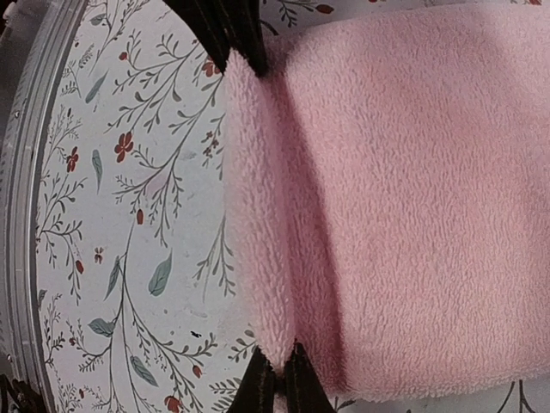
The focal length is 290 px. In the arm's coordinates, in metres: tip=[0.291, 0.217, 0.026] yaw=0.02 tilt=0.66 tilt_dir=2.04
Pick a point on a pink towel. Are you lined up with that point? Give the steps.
Pink towel: pixel (388, 174)
Where the gripper would land if lowered vertically: (285, 348)
Error right in the picture ~ 0.038 m
Error up in the picture ~ 0.062 m
Picture right, in the arm's axes = (cos(yaw), sin(yaw)) = (cos(0.02), sin(0.02)) = (1.000, 0.020)
Picture up, in the arm's axes = (-sin(yaw), cos(yaw)) = (-0.020, 1.000)
Move = error right * picture right + error up * picture up = 0.038 * (1.000, 0.020) + 0.062 * (-0.020, 1.000) = (0.037, 0.063) m
New position = tip + move = (0.291, 0.217) + (0.037, 0.063) = (0.328, 0.280) m
Distance to move = sqrt(0.037**2 + 0.063**2) = 0.073 m
Lined up (within 0.02 m)? 0.073 >= 0.02, so no
